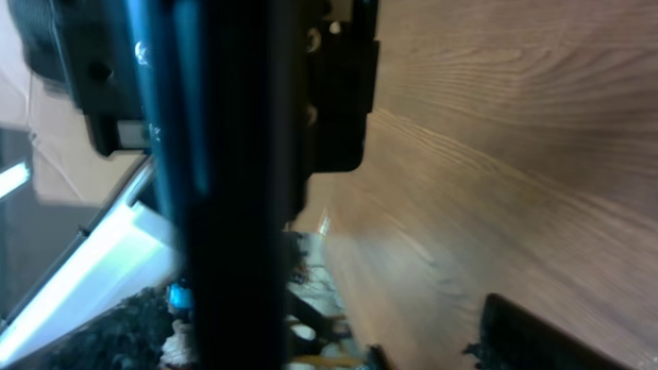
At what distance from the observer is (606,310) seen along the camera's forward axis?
26.9 centimetres

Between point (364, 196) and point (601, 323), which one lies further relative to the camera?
point (364, 196)

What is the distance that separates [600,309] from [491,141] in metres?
0.21

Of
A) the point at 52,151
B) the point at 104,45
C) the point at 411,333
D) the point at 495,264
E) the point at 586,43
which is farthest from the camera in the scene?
the point at 52,151

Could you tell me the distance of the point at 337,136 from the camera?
124 millimetres

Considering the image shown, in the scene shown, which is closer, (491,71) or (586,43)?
(586,43)

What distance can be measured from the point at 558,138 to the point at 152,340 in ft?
1.22

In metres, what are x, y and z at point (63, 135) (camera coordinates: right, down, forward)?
(-0.538, -0.100, 0.689)

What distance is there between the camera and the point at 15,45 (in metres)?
0.62

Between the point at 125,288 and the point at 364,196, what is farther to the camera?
the point at 364,196

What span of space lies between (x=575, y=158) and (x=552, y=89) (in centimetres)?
7.9

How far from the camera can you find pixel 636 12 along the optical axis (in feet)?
0.93

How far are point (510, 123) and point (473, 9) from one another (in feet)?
0.66

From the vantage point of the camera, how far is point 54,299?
0.22 meters

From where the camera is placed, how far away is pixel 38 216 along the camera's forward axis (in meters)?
2.98

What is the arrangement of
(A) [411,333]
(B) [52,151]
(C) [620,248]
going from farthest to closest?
1. (B) [52,151]
2. (A) [411,333]
3. (C) [620,248]

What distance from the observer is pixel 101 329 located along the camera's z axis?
69 mm

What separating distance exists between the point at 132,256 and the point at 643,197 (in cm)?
36.3

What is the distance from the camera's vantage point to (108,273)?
8.52 inches

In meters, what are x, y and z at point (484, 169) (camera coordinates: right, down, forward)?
(0.188, -0.019, 0.416)

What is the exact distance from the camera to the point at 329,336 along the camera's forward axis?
1.94m

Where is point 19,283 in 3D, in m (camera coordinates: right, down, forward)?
(-2.798, 0.889, 3.086)

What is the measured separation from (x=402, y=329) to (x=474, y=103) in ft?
1.13
